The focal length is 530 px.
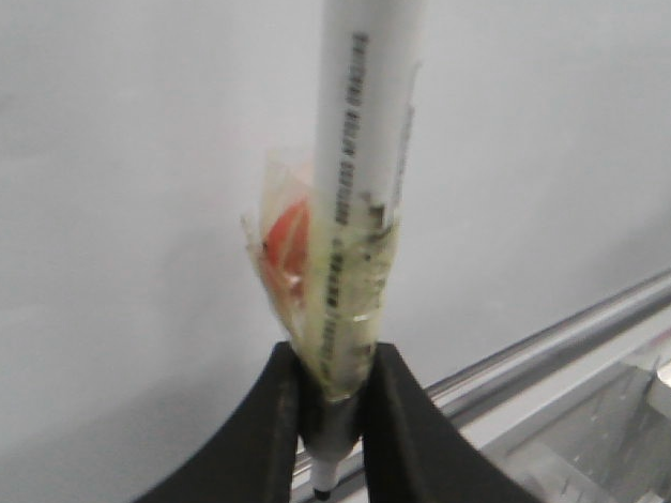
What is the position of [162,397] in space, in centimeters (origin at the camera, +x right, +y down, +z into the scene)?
(-4.9, 4.1, 15.2)

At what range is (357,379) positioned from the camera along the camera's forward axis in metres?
0.102

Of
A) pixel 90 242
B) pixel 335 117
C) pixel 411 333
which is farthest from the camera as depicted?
pixel 411 333

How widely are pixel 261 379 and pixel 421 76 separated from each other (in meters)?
0.105

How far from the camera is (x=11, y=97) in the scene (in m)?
0.096

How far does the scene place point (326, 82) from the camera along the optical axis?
60 millimetres

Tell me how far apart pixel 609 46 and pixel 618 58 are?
11 mm

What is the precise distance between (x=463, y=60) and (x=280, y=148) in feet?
0.245

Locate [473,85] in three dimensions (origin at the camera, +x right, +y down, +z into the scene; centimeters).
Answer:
(4.7, -5.6, 17.7)

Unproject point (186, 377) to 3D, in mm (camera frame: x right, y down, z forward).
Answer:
(-42, 36, 153)

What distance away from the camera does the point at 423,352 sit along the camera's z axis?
236mm

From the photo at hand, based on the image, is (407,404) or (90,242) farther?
(90,242)

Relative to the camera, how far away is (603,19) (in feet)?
0.683

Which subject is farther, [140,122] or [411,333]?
[411,333]

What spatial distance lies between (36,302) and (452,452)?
9.2 centimetres

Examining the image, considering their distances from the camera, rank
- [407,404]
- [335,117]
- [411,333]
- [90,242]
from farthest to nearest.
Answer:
[411,333] > [90,242] > [407,404] > [335,117]

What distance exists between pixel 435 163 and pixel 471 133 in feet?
0.060

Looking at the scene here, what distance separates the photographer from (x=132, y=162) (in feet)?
0.376

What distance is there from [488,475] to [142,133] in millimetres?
92

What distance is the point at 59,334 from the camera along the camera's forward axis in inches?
4.83

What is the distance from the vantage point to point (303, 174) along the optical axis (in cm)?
12.5

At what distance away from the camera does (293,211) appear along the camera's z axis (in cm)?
10.3
